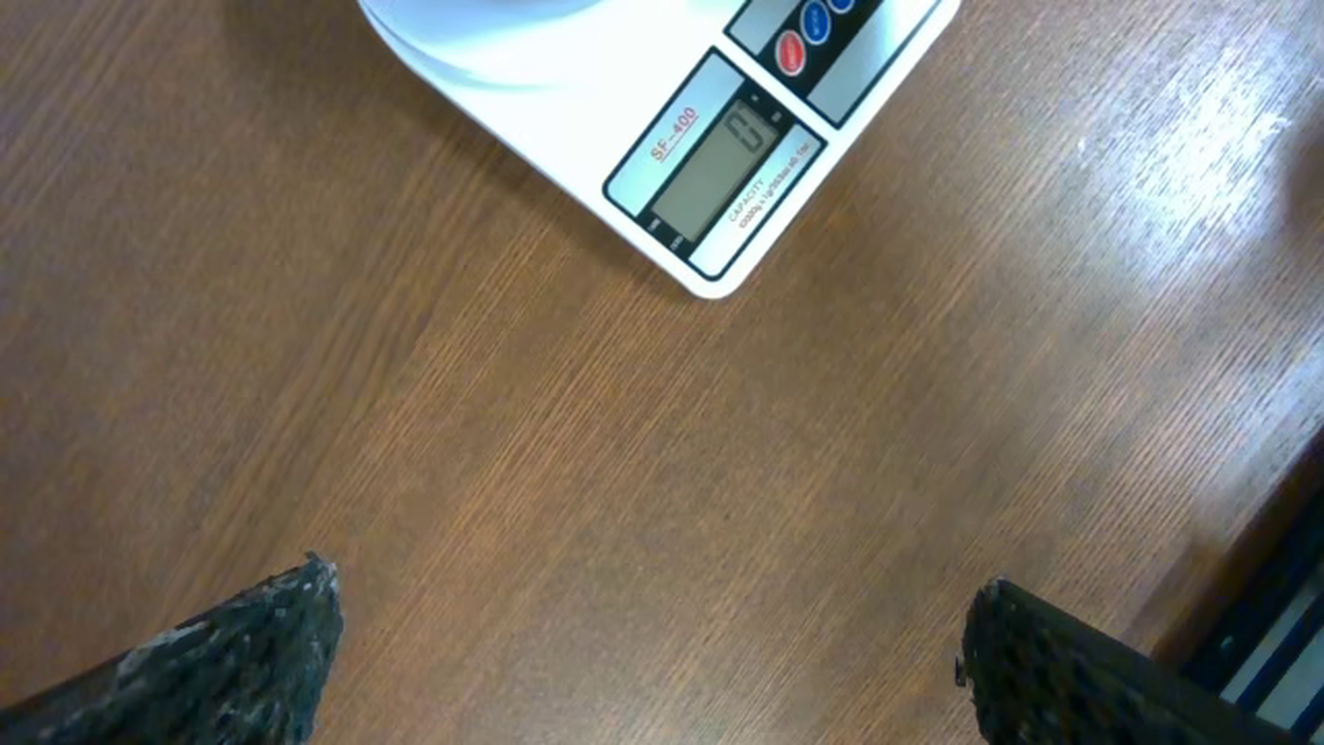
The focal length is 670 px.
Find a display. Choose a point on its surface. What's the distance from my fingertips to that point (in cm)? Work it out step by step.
Where the fingertips would meet: pixel (656, 611), depth: about 9.5 cm
Display: pixel (741, 137), depth: about 24.8 cm
Forward = object depth - fingertip depth = 24.8 - 9.5 = 15.3 cm
Right of the fingertips: about 3.0 cm
Down from the fingertips: about -12.1 cm
Total distance = sqrt(forward^2 + right^2 + down^2) = sqrt(15.3^2 + 3.0^2 + (-12.1)^2) = 19.7 cm
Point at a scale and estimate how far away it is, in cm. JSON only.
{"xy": [687, 106], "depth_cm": 24.6}
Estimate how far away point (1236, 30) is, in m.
0.255
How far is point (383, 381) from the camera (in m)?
0.274
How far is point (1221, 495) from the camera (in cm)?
25.8
